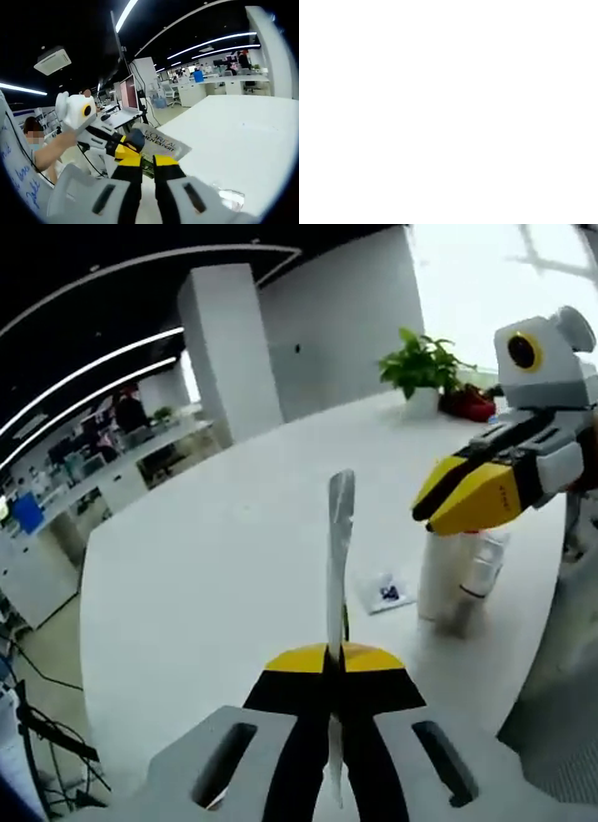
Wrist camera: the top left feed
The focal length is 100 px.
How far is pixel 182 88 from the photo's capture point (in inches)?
109.66

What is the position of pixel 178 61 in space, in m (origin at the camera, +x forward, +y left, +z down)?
(4.865, -1.668, -2.803)

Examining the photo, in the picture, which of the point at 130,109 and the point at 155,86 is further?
the point at 155,86

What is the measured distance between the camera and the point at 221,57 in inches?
130.51

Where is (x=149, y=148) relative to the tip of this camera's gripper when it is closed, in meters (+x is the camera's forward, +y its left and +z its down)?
(0.048, 0.010, 0.015)

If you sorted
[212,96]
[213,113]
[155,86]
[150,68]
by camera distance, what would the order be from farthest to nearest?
[150,68] → [155,86] → [212,96] → [213,113]

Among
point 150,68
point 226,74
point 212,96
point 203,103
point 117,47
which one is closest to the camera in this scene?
point 117,47

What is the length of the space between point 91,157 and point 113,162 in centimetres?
57.4

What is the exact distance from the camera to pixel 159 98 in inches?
140.56

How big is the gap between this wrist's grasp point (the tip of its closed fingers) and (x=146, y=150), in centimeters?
5.9

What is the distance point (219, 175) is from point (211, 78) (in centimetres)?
308.6

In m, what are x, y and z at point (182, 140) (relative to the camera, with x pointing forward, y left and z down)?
(0.423, -0.159, 0.134)

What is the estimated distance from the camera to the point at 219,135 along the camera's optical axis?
337 millimetres

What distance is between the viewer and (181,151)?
166mm

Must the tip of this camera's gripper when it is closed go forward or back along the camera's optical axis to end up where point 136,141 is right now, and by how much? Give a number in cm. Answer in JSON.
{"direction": "forward", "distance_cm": 4.5}

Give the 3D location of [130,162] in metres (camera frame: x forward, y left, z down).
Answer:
(0.087, 0.018, 0.050)

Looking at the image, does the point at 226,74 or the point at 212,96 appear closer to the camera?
the point at 212,96

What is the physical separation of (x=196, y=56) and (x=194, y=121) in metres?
5.41

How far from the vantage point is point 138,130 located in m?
0.16

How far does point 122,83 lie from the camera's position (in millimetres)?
752

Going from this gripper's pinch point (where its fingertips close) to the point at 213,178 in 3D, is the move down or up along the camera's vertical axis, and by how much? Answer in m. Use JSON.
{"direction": "down", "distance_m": 0.135}

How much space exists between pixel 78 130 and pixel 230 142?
47.9cm

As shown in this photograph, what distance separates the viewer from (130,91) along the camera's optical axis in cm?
63.4

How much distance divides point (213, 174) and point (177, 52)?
5.38m

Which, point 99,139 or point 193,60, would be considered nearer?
point 99,139

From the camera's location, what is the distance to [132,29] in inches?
80.70

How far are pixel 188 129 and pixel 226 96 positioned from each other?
0.65m
